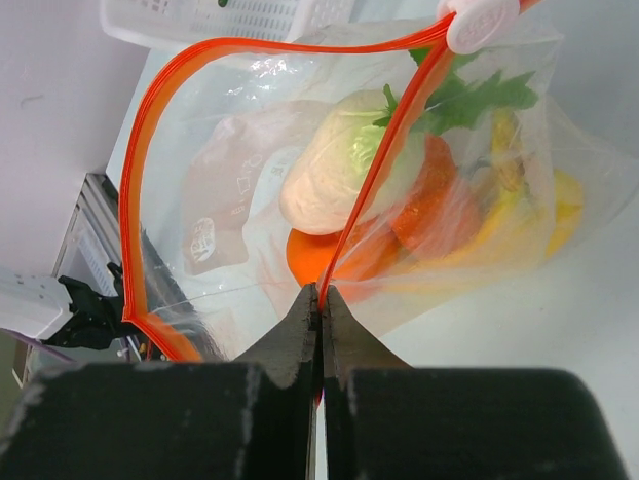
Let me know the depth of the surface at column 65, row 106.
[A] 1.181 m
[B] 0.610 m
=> B
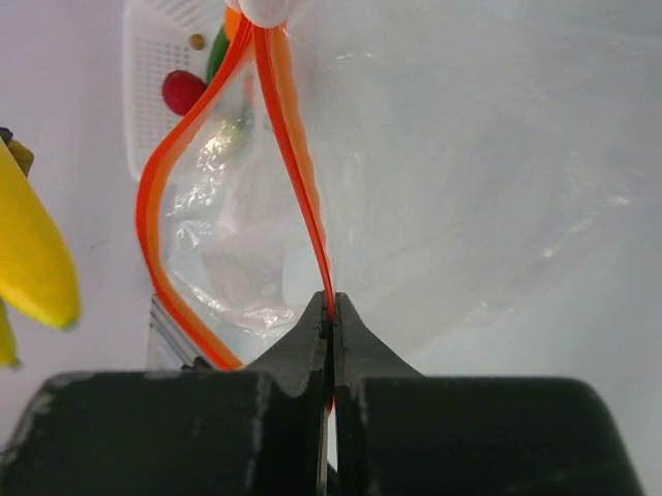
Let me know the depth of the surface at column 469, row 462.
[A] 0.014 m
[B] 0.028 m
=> B
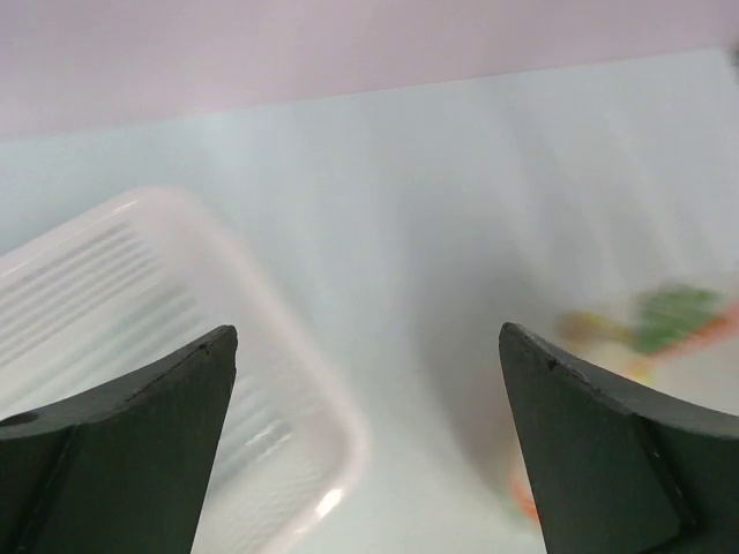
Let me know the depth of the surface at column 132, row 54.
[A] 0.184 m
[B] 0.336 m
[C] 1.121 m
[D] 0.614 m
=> B
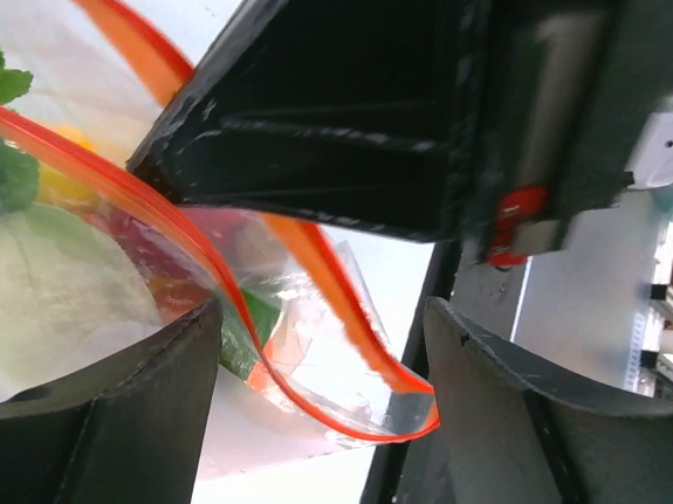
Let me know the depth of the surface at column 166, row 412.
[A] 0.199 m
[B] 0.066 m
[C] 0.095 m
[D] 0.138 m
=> C
